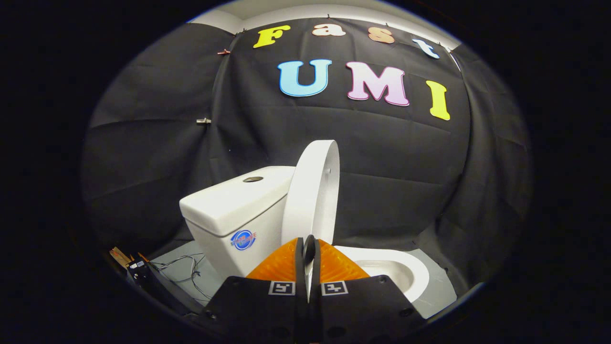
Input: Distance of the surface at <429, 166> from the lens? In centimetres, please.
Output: 73.8
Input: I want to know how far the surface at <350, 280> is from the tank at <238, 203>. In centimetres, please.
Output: 20.9
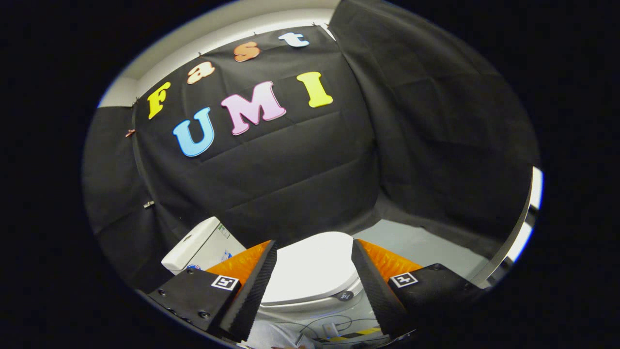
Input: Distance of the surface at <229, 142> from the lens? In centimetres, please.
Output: 86.5
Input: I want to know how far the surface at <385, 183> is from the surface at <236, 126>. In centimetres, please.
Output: 110.2
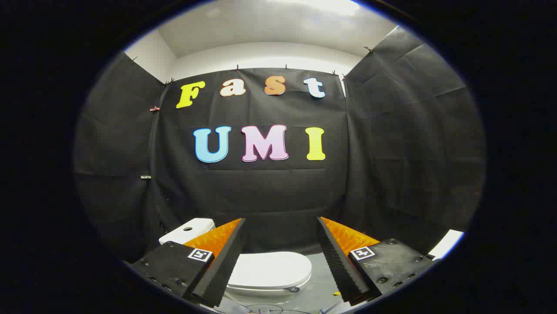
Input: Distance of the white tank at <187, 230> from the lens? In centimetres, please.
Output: 49.3
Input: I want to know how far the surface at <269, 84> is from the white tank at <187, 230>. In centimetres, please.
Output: 153.2
